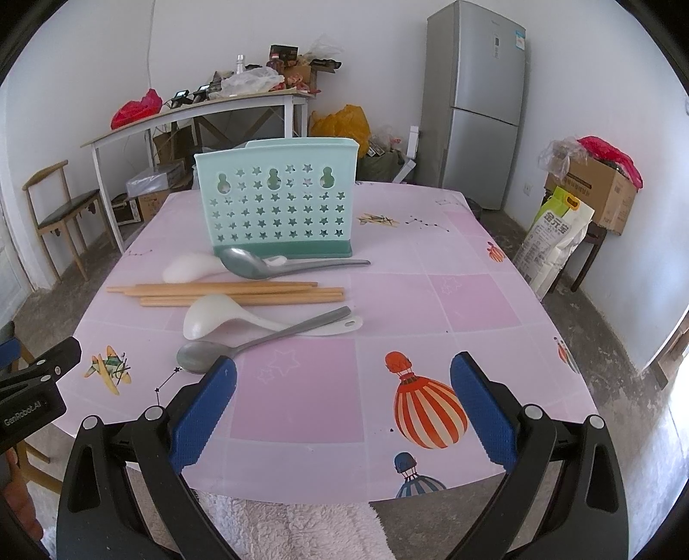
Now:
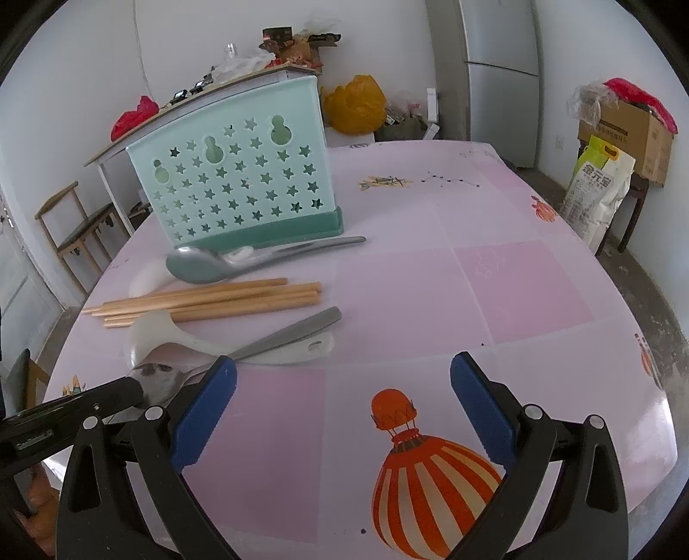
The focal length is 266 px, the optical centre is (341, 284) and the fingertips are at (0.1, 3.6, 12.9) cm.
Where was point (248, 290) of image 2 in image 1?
[290, 287]
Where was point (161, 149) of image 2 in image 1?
[228, 167]
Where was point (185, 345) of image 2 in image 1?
[249, 321]
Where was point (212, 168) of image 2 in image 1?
[268, 192]
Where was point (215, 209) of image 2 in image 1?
[261, 223]
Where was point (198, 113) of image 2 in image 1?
[267, 148]
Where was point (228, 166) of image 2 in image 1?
[281, 193]
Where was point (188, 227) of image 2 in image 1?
[233, 232]
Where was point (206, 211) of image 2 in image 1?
[253, 223]
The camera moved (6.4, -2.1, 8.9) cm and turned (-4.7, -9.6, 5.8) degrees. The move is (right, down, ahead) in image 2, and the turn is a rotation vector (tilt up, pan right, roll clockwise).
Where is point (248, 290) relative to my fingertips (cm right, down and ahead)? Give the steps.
Same point in image 1: (290, 287)
Lens distortion: small
Corrected for the turn = (290, 287) rotated by (4.7, 9.6, -5.8) degrees = (335, 268)
Parallax in x = 335 - 248 = 87 px
Pixels from centre = 335 - 341 = -6 px
Depth = (focal length * move right - pixels from centre * move ahead) / parallax = (266 * 6.4 - (-6) * 8.9) / 87 = (1702.4 - (-53.4)) / 87 = 1755.8 / 87 = 20.2 cm
Right of the camera: about -7.3 cm
Down from the camera: about 0.4 cm
Offset = (right, down, depth) - fingertips = (-7.3, 0.4, 20.2) - (0.1, 3.6, 12.9) = (-7.4, -3.2, 7.3) cm
Between the fingers? no
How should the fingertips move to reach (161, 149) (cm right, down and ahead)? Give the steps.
Same point in image 1: (228, 167)
Lens distortion: too large to triangulate
Depth: about 17.1 cm
Right of the camera: about -15.8 cm
Down from the camera: about -11.8 cm
Offset = (right, down, depth) - fingertips = (-15.8, -11.8, 17.1) - (0.1, 3.6, 12.9) = (-15.9, -15.4, 4.2) cm
Between the fingers? no
